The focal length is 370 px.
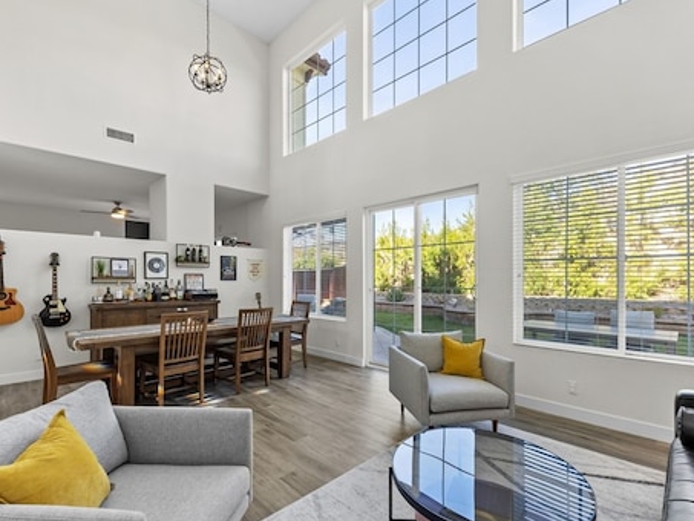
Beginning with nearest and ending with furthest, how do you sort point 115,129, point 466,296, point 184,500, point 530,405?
point 184,500, point 530,405, point 466,296, point 115,129

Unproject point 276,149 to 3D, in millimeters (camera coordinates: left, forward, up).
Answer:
(1314, 7223, 2092)

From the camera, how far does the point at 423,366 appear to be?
9.17 ft

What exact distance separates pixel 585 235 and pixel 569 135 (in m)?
0.96

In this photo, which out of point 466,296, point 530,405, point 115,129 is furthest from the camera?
point 115,129

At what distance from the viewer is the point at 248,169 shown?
708cm

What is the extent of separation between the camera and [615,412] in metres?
3.08

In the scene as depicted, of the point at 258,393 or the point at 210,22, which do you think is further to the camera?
the point at 210,22

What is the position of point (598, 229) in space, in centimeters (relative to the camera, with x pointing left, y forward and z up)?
(-229, 334, 28)

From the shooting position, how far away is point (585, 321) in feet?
11.1

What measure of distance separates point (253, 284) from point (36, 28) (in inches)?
180

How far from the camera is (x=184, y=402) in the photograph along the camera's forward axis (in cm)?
388

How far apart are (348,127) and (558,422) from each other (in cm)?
472

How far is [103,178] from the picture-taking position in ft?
21.0

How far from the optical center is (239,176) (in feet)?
22.8

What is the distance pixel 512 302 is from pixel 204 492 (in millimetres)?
3324

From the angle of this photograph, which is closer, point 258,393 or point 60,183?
point 258,393

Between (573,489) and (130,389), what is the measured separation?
347 cm

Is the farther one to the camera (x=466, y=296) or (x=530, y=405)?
(x=466, y=296)

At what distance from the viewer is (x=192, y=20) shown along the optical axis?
21.3ft

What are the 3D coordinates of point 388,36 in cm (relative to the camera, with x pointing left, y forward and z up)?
(-61, 547, 320)

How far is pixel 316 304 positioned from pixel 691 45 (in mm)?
5295

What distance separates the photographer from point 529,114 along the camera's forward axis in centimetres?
379
